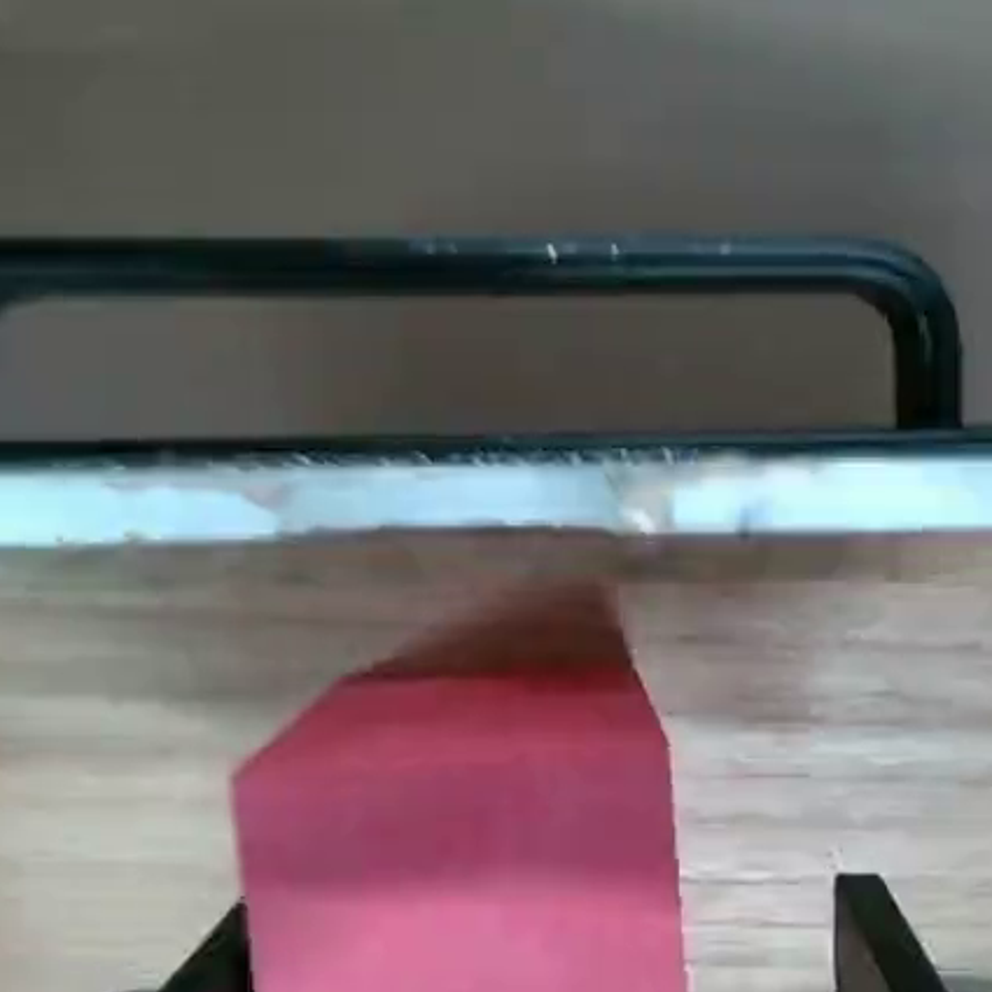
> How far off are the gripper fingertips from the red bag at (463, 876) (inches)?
~1.8 inches
